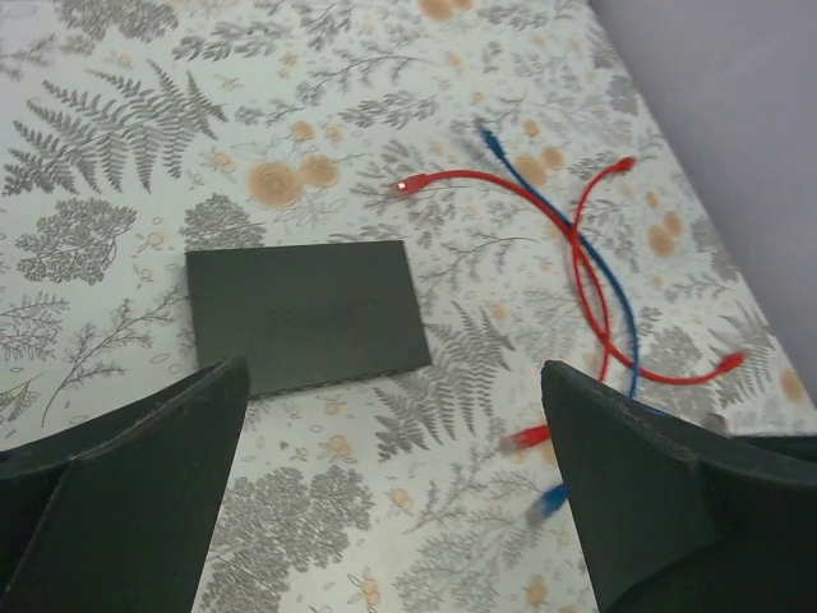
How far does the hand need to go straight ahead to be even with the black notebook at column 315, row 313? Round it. 14 cm
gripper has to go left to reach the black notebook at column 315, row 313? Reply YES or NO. YES
